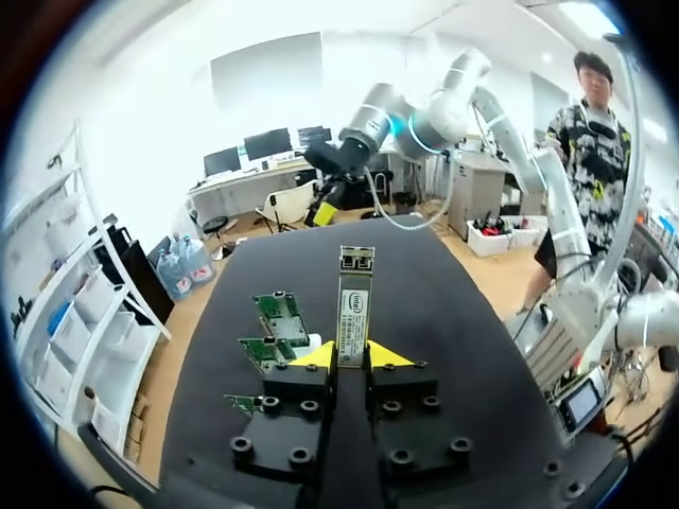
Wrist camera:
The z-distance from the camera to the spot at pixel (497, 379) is 0.279 meters.
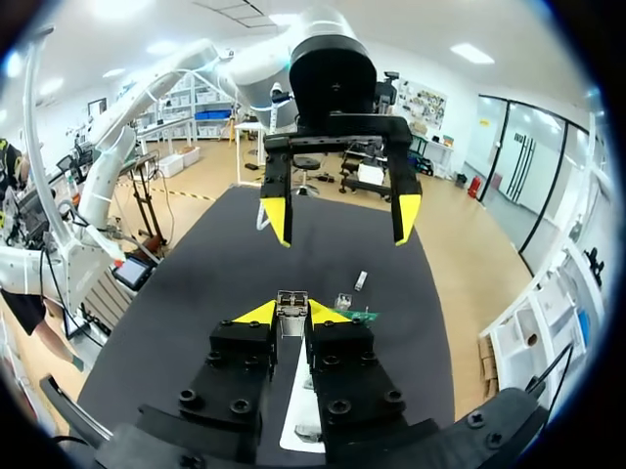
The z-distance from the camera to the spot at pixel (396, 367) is 0.279 meters.
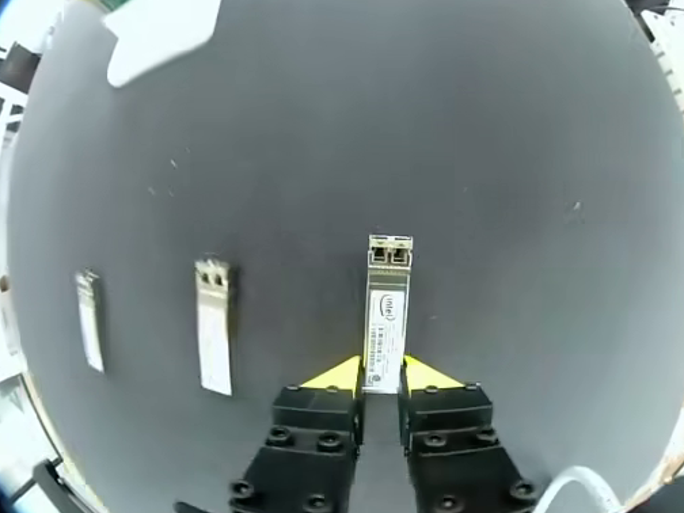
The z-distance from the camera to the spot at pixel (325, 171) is 0.108 meters.
